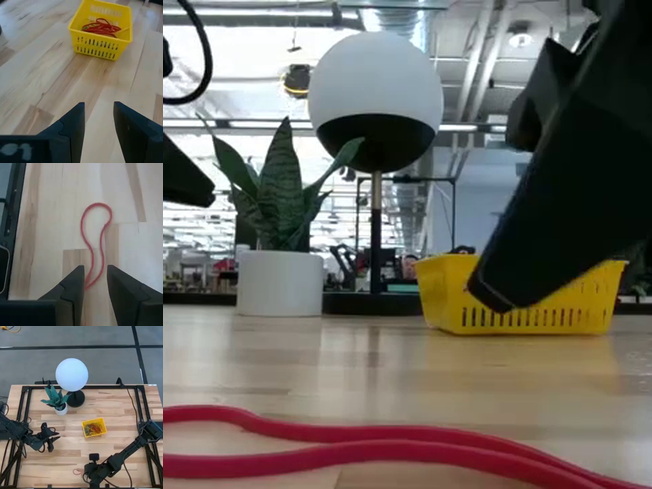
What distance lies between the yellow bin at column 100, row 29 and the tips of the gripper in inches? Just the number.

10.3

